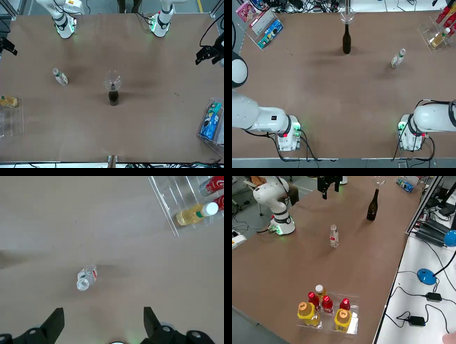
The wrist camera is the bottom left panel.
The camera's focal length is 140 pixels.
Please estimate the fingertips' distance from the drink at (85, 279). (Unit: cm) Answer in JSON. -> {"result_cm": 30.9}
